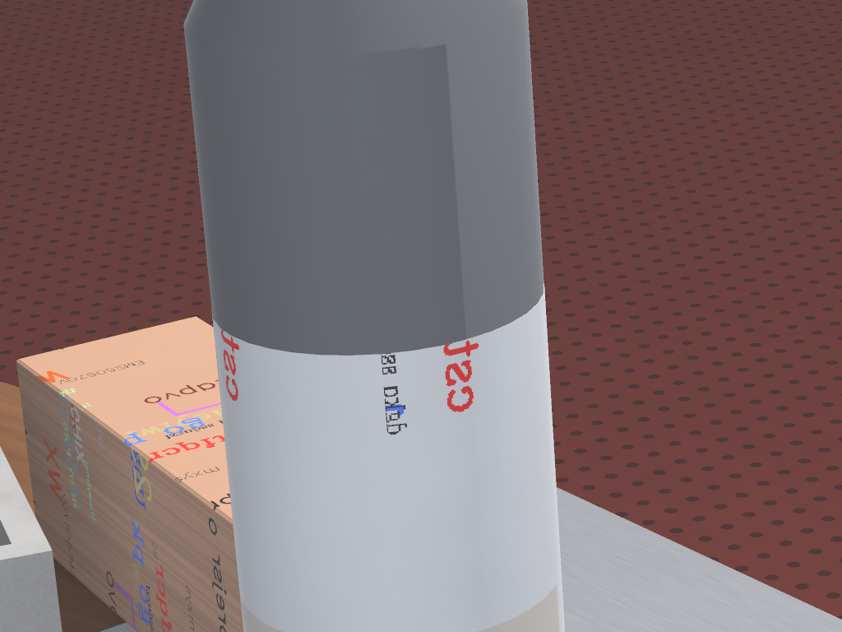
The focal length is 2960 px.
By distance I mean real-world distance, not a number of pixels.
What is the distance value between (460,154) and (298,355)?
0.216ft

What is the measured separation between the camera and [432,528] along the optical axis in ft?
2.49

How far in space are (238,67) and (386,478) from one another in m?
0.11

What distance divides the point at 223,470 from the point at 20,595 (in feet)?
0.28

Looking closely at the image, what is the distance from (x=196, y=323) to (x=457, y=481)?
0.946 feet

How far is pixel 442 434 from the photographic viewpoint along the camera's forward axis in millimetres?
751

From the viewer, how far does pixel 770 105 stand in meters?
4.38

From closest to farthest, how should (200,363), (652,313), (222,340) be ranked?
(222,340), (200,363), (652,313)

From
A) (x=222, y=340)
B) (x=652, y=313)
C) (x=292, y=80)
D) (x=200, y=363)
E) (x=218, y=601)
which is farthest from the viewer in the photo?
(x=652, y=313)

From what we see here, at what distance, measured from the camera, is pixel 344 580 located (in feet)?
2.51

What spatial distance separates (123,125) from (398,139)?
3.84 meters

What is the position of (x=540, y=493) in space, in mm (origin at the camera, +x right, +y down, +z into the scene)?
(32, 47, 780)

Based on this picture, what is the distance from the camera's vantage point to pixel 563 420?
325.9 centimetres

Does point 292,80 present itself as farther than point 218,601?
No

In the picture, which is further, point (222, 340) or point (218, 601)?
point (218, 601)

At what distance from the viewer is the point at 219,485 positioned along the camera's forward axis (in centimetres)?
89.0

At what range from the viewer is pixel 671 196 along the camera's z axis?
13.121ft

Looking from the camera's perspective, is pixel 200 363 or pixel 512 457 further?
pixel 200 363

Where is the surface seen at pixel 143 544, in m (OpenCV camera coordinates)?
(-0.088, 0.072, 0.935)

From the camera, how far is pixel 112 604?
97.5 cm

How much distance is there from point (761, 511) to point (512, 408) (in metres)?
2.25

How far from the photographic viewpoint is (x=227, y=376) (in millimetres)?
771

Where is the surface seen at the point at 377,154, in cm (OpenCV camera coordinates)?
(-1.1, -4.0, 72.4)
